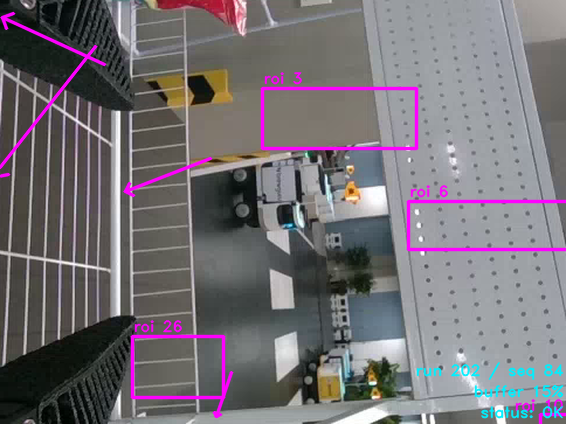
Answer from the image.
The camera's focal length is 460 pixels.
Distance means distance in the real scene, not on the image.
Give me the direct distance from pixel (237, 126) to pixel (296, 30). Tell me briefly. I get 56 cm.
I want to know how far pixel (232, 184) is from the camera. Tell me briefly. 477 cm.
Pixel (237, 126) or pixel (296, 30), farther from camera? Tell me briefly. Looks like pixel (237, 126).
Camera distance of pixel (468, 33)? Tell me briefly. Maybe 57 cm.
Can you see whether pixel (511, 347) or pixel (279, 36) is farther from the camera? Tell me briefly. Pixel (279, 36), I'd say.
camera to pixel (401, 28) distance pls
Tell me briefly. Approximately 59 cm.
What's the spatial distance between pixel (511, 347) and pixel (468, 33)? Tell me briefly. I get 39 cm.
